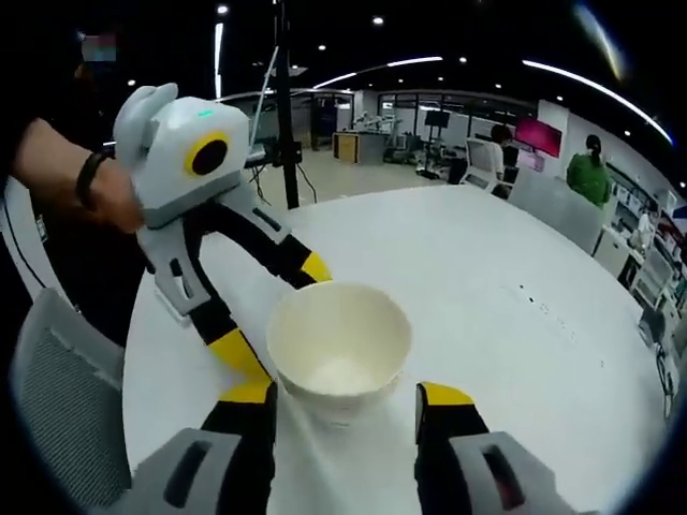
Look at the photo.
Point 538,270 sits 14.0 inches from the camera.
In this image, the depth of point 385,124 is roughly 167.6 inches.
The camera depth at point 386,317 is 4.8 inches.
The actual distance between point 383,321 and point 538,270 is close to 18.4 inches.
A string stretched from point 491,115 to point 385,124 would measure 95.7 inches.
Point 404,135 lies at roughly 166.8 inches from the camera.
